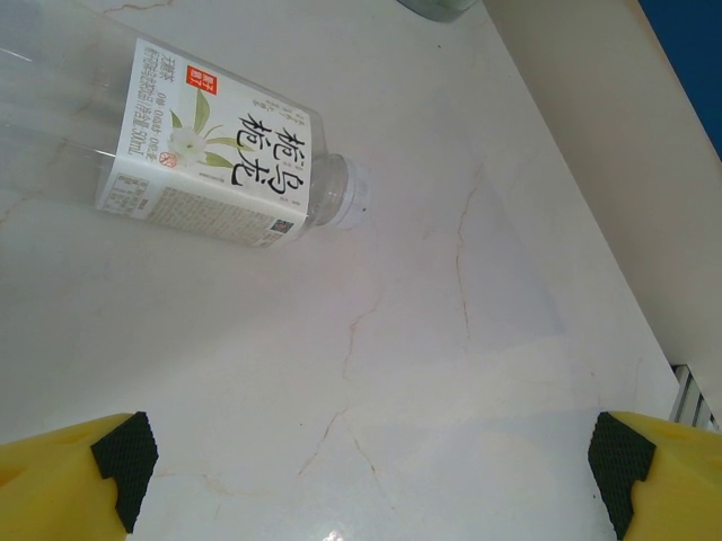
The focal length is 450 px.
[INFO] sideways move to the white label (centimeters; count right as positive): -6.3
[INFO] end effector to the white label axial (centimeters): 10.9
[INFO] Own-frame vertical end effector shift toward the white label: up
